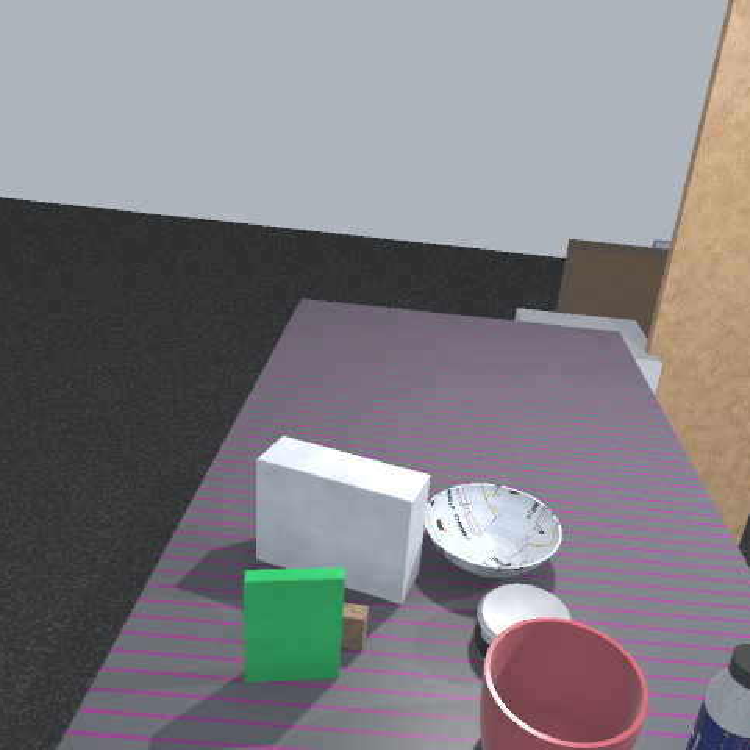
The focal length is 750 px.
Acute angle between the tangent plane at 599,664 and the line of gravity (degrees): 3 degrees
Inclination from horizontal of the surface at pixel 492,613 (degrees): 0 degrees
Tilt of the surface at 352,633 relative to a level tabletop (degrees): 90 degrees
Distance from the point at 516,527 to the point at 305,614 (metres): 0.283 m
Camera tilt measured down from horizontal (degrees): 25 degrees
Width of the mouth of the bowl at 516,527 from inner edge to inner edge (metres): 0.133 m
